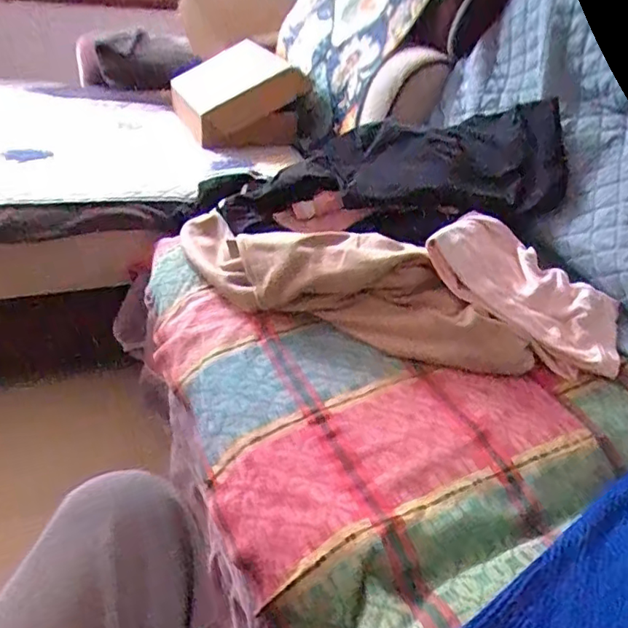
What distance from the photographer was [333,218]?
1.01 m

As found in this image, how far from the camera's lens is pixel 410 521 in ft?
1.86

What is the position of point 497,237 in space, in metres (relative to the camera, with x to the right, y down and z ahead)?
(0.281, -0.117, 0.856)

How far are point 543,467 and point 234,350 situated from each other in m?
0.42

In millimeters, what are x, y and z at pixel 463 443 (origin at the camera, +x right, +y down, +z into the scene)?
(170, 147, 636)

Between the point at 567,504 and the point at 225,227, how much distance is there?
681 millimetres

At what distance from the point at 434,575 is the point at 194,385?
383 millimetres

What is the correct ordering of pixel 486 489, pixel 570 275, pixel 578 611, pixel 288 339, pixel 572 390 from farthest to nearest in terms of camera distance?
pixel 570 275, pixel 288 339, pixel 572 390, pixel 486 489, pixel 578 611

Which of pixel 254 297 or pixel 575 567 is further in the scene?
pixel 254 297

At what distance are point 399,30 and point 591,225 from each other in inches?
24.94

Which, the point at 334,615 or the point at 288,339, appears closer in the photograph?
the point at 334,615

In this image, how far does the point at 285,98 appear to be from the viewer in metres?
1.41

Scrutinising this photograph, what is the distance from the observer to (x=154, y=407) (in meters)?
1.19

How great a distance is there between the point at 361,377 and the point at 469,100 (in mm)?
670

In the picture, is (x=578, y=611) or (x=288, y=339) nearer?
(x=578, y=611)

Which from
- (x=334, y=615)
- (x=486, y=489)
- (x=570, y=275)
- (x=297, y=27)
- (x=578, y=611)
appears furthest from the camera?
(x=297, y=27)

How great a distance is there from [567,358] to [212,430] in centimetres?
47.9

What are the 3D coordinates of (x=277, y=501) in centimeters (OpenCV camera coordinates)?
(-3.9, 20.2, 60.2)

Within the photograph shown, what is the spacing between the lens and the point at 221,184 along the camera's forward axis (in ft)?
3.82

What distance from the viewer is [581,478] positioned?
627 millimetres

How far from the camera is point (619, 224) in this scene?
2.734 feet

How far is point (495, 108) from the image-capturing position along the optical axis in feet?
3.42

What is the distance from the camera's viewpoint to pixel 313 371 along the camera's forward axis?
0.74 meters
